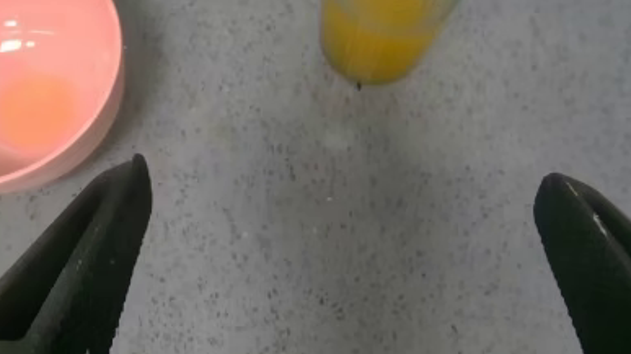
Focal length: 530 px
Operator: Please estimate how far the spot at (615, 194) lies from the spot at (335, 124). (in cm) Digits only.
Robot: 18.7
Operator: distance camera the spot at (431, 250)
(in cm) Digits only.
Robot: 32.7
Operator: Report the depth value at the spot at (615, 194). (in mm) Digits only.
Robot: 347
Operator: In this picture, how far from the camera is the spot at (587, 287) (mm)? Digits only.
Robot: 103
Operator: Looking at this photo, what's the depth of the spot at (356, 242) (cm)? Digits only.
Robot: 32.5
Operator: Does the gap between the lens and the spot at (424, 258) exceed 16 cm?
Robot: Yes
